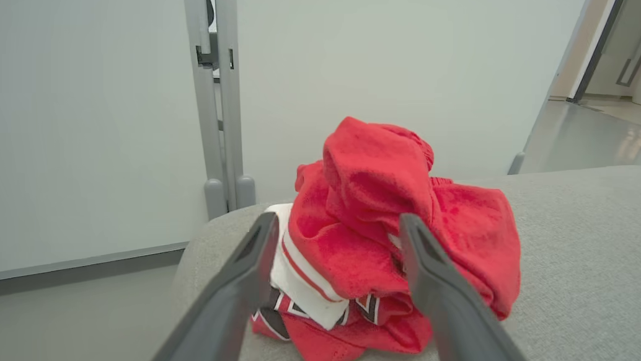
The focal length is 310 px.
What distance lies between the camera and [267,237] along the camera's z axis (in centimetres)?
9.8

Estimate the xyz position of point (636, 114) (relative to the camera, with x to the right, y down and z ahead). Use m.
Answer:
(3.487, -0.737, 3.158)

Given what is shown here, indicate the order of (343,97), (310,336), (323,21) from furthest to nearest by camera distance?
(343,97), (323,21), (310,336)

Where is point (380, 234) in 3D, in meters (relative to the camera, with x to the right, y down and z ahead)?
(0.036, 0.032, 0.176)

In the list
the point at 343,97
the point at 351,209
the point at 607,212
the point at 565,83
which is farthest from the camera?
the point at 565,83

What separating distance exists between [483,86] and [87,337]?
108.3 cm

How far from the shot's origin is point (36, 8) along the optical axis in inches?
17.78

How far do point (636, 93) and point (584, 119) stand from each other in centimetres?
155.8

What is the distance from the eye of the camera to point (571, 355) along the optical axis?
21.4cm

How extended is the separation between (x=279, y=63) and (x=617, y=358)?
2.070 ft

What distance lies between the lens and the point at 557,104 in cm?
325.3

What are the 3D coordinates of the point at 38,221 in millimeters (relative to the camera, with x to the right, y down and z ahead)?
(-551, 80, 584)

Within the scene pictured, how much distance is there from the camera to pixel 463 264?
172 millimetres

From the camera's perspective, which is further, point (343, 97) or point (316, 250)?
point (343, 97)

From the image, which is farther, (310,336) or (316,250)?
(310,336)

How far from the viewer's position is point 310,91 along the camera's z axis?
0.667m

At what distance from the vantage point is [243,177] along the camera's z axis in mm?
694

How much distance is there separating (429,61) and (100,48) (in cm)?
66.3

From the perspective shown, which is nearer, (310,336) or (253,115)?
(310,336)

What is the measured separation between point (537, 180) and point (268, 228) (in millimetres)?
549

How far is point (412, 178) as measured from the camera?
0.541 ft

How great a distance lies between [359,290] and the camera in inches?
6.67

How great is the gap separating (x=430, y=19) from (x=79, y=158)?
0.767 metres
